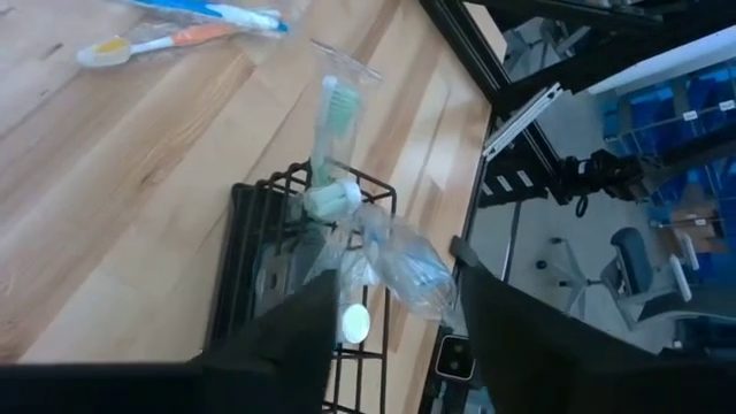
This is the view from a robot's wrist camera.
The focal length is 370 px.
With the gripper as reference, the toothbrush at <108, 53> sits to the left.
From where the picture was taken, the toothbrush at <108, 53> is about 23 cm away.
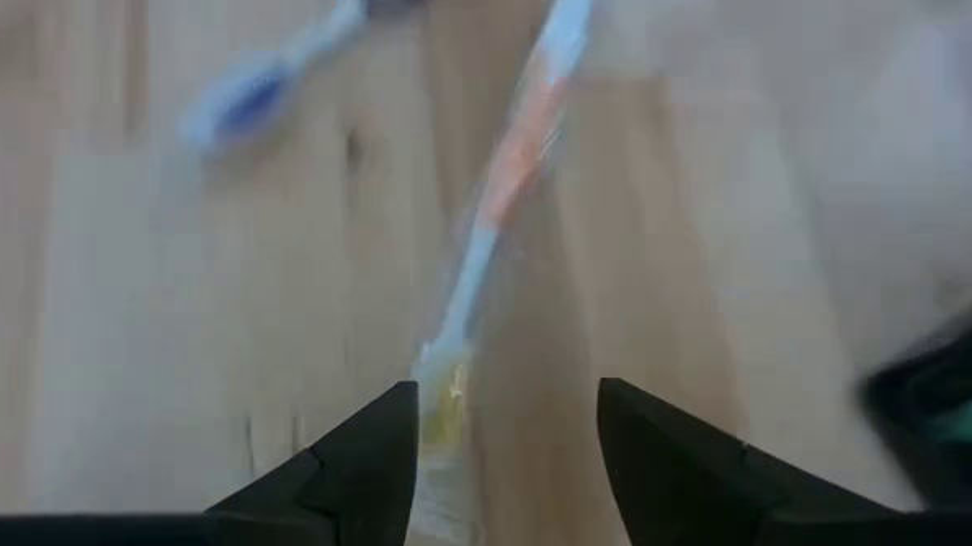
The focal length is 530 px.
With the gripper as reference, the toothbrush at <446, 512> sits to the left.
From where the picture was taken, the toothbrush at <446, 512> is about 13 cm away.
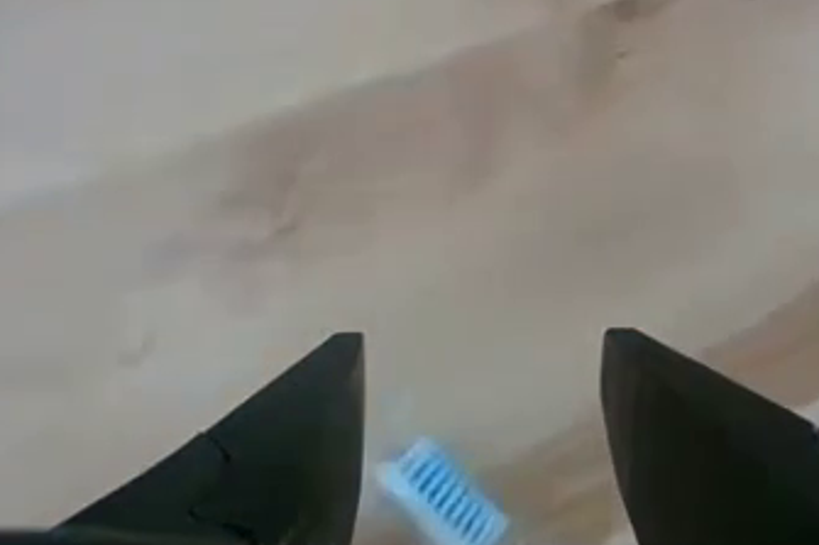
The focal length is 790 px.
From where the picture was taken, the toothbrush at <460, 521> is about 18 cm away.
